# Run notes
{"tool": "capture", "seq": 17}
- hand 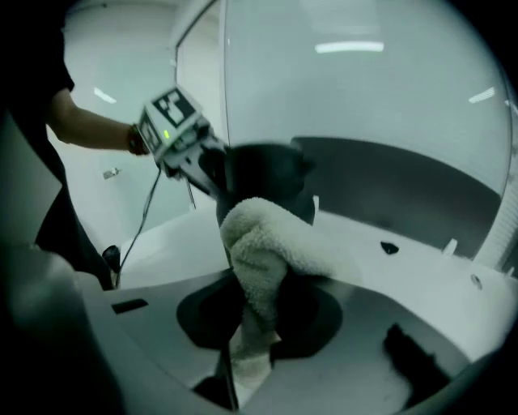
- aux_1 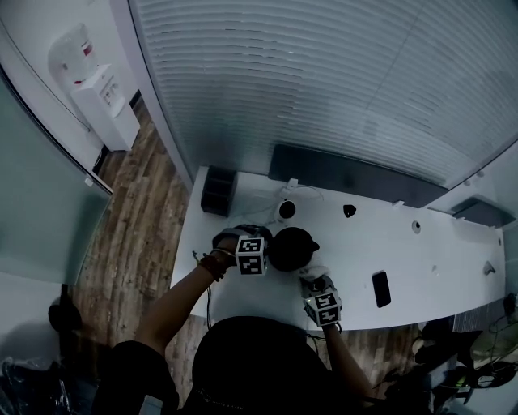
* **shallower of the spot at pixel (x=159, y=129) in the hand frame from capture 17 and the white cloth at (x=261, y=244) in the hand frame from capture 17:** white cloth at (x=261, y=244) in the hand frame from capture 17
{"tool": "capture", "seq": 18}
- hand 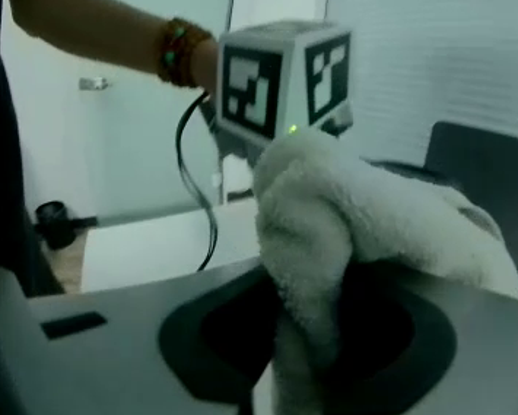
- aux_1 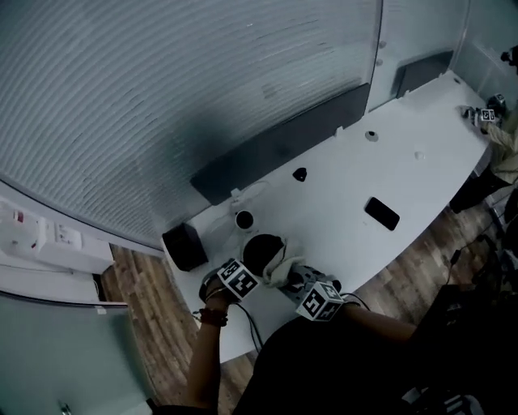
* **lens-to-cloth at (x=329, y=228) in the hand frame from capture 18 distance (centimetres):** 8.2
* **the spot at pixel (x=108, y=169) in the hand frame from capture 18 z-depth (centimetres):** 127.3
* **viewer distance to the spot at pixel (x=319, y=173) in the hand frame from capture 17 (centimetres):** 38.2
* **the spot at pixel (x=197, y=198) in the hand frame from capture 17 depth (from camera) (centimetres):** 128.0
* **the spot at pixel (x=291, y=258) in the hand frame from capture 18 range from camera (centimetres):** 8.9
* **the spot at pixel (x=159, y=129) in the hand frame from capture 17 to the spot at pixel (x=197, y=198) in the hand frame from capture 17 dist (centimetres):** 130.9
